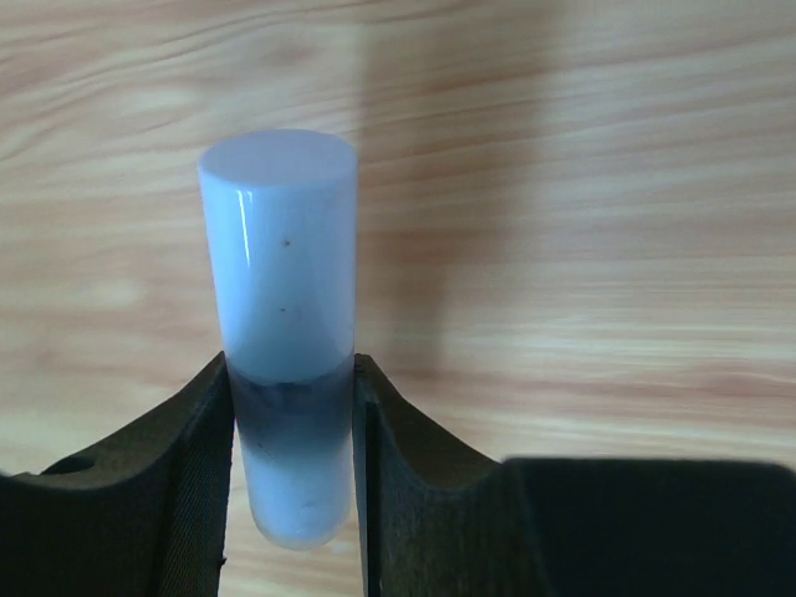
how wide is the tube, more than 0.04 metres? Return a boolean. False
